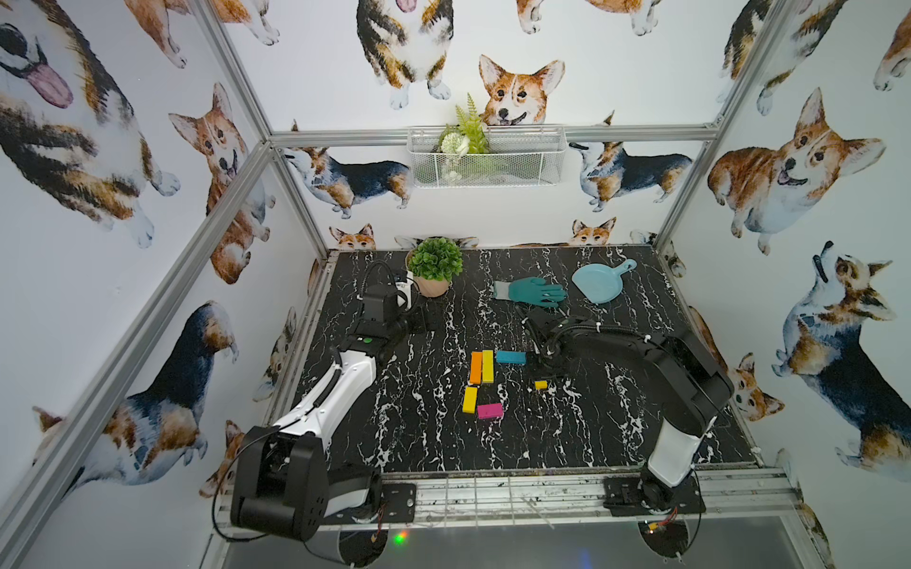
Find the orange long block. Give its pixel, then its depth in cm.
(476, 360), 96.0 cm
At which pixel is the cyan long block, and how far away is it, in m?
(518, 357), 0.946 m
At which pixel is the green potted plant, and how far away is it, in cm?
(432, 267), 97.2 cm
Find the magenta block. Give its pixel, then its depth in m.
(489, 410), 0.877 m
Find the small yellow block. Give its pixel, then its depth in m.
(470, 394), 0.900 m
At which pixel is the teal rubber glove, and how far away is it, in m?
(539, 292), 1.102 m
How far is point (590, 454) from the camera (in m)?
0.818
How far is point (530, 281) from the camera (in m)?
1.123
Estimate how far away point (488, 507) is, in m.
0.753
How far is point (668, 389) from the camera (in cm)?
48.7
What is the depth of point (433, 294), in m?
1.089
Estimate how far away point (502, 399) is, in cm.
90.1
